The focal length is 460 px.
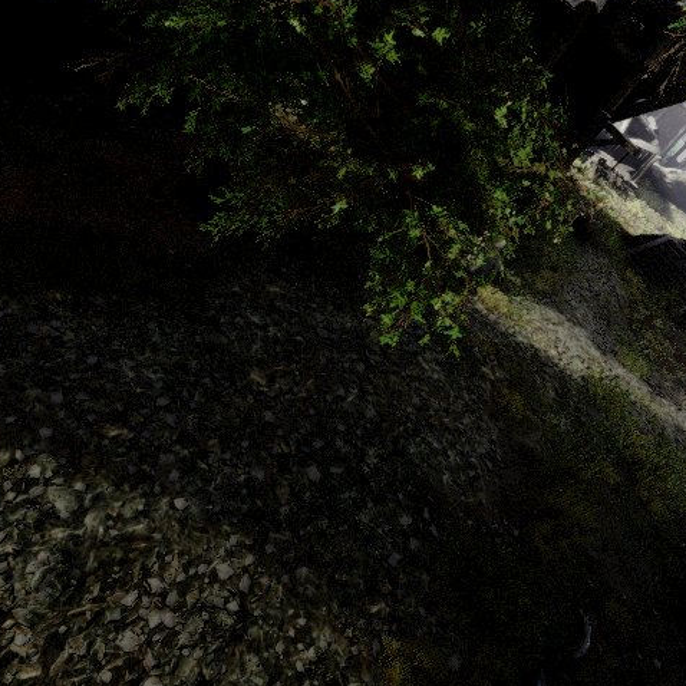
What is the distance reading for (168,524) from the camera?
568 cm

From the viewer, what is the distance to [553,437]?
978 centimetres

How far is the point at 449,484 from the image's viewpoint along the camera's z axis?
7918 mm

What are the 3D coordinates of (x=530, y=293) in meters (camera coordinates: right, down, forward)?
(6.11, -1.64, 14.34)

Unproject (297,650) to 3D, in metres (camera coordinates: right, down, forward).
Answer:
(-0.46, 3.34, 5.44)

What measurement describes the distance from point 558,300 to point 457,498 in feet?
32.4

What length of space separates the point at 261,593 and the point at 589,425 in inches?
339

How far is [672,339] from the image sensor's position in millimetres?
17552

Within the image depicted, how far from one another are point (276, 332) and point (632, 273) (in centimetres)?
1842

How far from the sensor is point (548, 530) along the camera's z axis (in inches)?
319

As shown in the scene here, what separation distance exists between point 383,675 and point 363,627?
19.8 inches

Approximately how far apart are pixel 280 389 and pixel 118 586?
10.6 feet

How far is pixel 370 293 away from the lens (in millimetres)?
10346

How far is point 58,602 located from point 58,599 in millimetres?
24

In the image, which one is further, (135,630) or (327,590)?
(327,590)

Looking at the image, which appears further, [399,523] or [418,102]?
[399,523]

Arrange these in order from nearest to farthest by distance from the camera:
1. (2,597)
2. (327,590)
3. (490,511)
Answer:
(2,597)
(327,590)
(490,511)

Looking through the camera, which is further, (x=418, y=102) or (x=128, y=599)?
(x=128, y=599)

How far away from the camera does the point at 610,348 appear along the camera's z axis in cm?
1495

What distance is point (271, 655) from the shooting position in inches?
209

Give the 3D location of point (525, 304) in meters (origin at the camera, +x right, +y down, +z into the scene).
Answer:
(5.68, -1.20, 13.67)

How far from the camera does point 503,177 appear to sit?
245 cm

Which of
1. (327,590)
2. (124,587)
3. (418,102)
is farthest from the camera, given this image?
(327,590)
